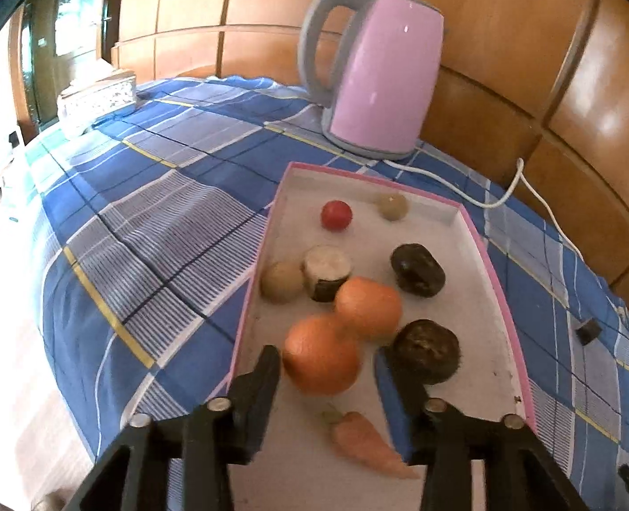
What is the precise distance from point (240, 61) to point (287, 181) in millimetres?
584

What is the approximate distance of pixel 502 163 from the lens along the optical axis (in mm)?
405

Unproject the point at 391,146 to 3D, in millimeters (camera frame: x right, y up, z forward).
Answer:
(104, 151, 342)

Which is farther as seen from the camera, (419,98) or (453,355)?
(419,98)

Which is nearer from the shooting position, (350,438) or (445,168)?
(350,438)

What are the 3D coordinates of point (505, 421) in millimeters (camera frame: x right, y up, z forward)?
(56, -47, 54)

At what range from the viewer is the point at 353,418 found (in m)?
0.117

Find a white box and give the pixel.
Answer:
(98, 98)

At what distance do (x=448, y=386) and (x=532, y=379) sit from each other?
0.364 ft

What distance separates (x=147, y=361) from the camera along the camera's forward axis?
0.446 feet

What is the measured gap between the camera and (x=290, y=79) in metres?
0.549

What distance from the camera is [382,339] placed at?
0.169 metres

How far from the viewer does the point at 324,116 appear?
358 millimetres

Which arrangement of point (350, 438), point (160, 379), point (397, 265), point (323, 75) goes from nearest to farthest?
point (350, 438) < point (160, 379) < point (397, 265) < point (323, 75)

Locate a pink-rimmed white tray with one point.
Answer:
(483, 247)

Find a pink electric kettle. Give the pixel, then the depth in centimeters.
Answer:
[372,74], 27.8 centimeters

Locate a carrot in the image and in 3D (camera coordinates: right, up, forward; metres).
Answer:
(366, 444), at (0.025, -0.092, 0.109)

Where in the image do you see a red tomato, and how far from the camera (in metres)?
(335, 214), 0.224 metres

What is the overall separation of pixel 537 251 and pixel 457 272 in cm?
22.6

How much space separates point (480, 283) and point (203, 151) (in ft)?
1.135

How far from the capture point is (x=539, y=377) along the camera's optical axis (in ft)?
0.566

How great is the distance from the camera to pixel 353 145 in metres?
0.347
